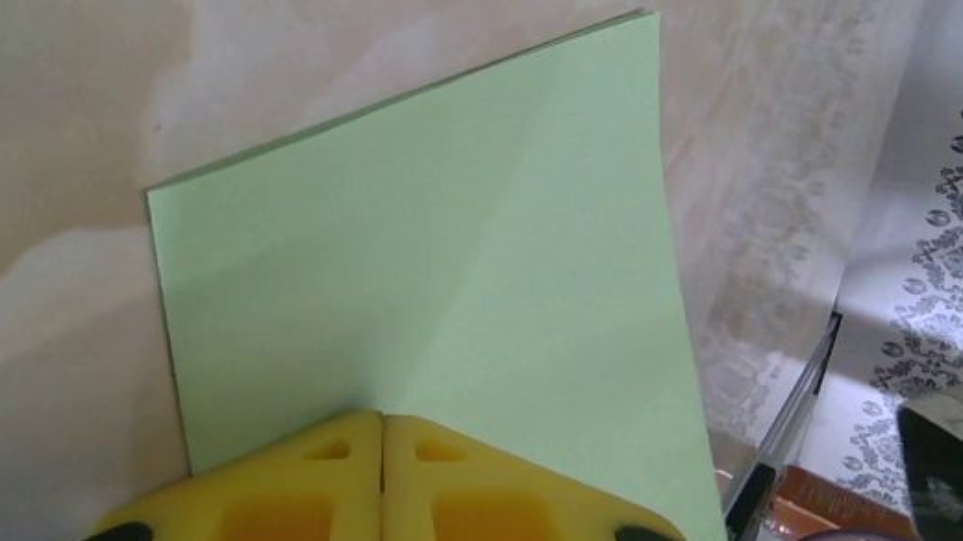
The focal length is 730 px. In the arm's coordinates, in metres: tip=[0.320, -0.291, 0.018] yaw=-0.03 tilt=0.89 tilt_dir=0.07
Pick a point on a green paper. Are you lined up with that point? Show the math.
Green paper: at (449, 256)
Spot straight below the gripper: (363, 438)
Offset right in the picture ≈ 0.015 m
Offset up in the picture ≈ 0.021 m
Picture right, in the arm's axes = (cos(yaw), sin(yaw)) = (cos(-0.03), sin(-0.03)) = (1.000, -0.030)
Picture up, in the arm's axes = (-sin(yaw), cos(yaw)) = (0.030, 1.000)
Move = offset right × picture right + offset up × picture up = 0.015 × (1.000, -0.030) + 0.021 × (0.030, 1.000) = (0.016, 0.021) m
New position = tip + move = (0.320, -0.291) + (0.016, 0.021) = (0.336, -0.270) m
Length of the move = √(0.016² + 0.021²) = 0.026 m
Lined up (within 0.02 m)? 0.026 ≥ 0.02, so no
